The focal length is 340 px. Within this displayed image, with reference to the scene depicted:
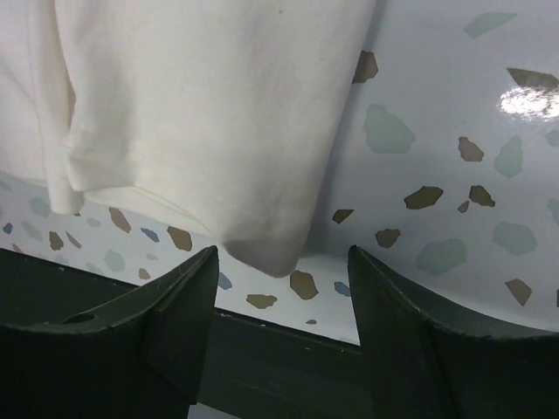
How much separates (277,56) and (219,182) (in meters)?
0.06

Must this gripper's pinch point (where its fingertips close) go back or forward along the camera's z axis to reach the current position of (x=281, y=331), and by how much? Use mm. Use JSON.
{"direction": "forward", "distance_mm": 45}

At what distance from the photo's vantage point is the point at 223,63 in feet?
0.39

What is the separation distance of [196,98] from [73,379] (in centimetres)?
10.4

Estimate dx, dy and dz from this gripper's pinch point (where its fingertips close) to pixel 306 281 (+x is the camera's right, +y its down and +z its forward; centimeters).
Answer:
(1.1, 1.5, 2.1)

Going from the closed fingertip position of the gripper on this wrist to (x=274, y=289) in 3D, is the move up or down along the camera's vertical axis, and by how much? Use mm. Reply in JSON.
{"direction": "down", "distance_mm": 21}

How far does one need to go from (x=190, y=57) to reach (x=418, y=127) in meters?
0.08

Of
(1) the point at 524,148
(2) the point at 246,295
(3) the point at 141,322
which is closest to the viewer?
(3) the point at 141,322

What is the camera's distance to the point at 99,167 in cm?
15.0

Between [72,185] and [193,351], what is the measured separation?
9.5cm

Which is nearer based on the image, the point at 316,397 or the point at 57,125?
the point at 57,125

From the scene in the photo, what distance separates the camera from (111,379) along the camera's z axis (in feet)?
0.20

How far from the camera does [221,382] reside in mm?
243

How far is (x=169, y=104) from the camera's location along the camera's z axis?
0.14 meters

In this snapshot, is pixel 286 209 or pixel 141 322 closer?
pixel 141 322

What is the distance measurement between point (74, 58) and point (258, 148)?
81 millimetres

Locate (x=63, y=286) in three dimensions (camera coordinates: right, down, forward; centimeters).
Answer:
(-16.8, 5.4, 25.6)

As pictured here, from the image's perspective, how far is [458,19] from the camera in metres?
0.10

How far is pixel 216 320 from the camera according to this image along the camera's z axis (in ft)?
0.69

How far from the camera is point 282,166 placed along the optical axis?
130mm

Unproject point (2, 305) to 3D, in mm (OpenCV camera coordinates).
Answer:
(-264, 84, 316)

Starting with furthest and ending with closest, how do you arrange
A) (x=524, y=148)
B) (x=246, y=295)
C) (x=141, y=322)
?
1. (x=246, y=295)
2. (x=524, y=148)
3. (x=141, y=322)

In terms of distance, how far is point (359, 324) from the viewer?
0.13 m

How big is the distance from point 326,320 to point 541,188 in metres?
0.11

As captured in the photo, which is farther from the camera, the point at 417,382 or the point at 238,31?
the point at 238,31

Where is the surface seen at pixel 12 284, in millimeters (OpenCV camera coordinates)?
(-228, 58, 283)

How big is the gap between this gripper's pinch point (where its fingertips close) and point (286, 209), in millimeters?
24
